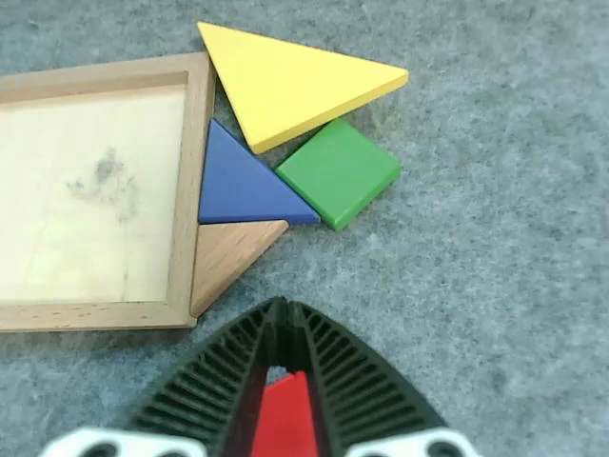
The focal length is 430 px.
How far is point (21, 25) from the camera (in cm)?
22.9
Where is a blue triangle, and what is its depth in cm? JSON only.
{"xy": [236, 181], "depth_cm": 16.8}
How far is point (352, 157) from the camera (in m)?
0.164
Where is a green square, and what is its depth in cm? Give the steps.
Pixel: (339, 170)
Endpoints: (310, 139), (371, 201)
Apparent span = √((371 - 310)² + (201 - 139)²) = 87 px
Real span ≈ 3.5 cm
Depth = focal length · real span / apparent span = 430 · 3.5 / 87 = 17.3 cm
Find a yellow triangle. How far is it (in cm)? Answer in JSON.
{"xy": [291, 84], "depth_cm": 17.1}
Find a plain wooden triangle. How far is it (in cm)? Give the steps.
Pixel: (225, 258)
Endpoints: (198, 227), (243, 273)
Apparent span = √((243 - 198)² + (273 - 227)²) = 64 px
Real span ≈ 2.5 cm
Depth = focal length · real span / apparent span = 430 · 2.5 / 64 = 16.8 cm
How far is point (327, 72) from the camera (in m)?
0.170
